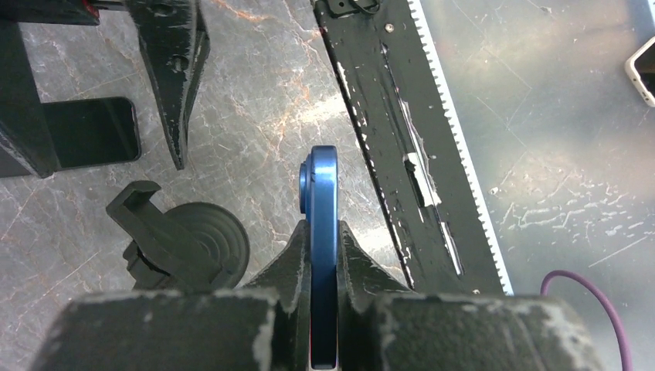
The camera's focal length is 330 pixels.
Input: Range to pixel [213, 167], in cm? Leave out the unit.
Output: 37.9
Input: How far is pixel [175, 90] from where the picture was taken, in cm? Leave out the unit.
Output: 15.4
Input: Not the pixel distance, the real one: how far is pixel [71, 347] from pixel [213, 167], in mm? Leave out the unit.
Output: 366
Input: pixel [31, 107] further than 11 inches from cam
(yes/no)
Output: no
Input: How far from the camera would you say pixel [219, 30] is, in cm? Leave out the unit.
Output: 38.1
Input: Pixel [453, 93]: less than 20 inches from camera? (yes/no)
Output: yes
